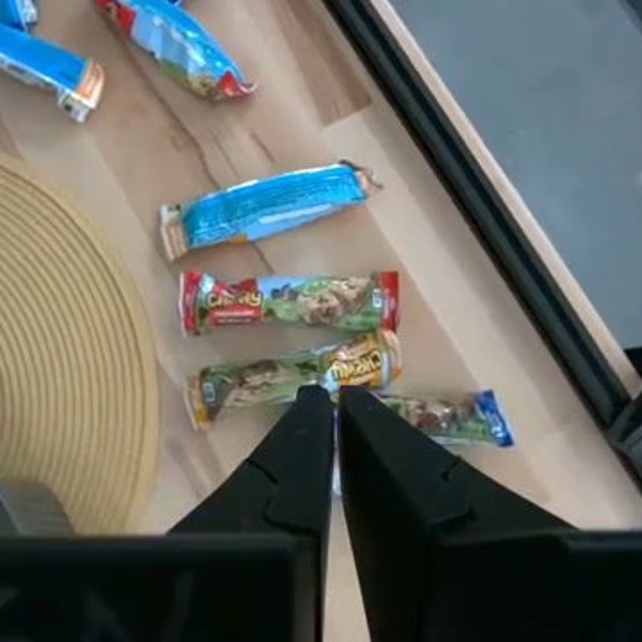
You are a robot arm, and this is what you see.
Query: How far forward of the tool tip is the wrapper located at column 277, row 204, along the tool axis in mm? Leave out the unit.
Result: 255
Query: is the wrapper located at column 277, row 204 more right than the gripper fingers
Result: No
